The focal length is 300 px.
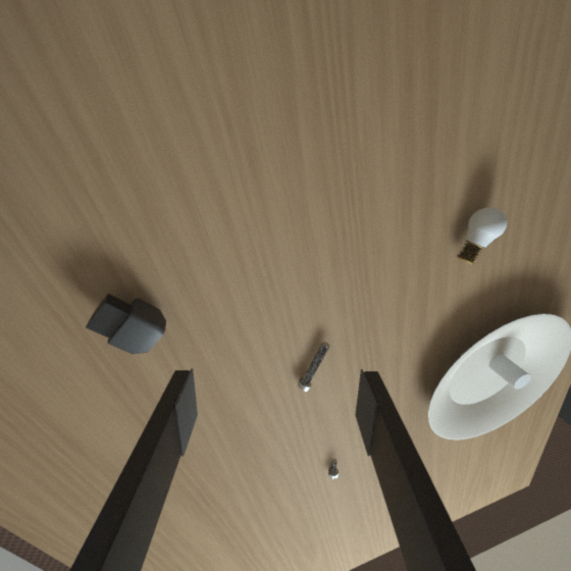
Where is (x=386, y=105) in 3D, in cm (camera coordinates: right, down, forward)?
(4.9, -8.7, 14.7)

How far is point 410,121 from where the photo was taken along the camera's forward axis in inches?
6.07

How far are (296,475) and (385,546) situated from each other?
263 millimetres

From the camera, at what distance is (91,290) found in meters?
0.151

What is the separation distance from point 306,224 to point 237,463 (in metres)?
0.200

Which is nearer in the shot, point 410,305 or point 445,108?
point 445,108

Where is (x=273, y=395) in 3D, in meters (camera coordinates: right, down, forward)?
(-0.008, 0.079, 0.220)

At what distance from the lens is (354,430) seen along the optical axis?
268mm

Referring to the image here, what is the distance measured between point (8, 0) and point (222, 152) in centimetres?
8.1

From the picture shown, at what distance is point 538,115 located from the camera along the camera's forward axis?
17.2 cm

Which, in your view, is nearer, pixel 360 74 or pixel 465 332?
pixel 360 74

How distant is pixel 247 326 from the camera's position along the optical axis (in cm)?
18.6

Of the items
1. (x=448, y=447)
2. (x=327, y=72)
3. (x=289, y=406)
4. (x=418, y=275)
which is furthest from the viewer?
(x=448, y=447)

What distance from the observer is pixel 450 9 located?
13.6 cm

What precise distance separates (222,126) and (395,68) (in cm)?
8.5

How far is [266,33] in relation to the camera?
0.122 metres

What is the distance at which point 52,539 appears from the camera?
22.9 cm
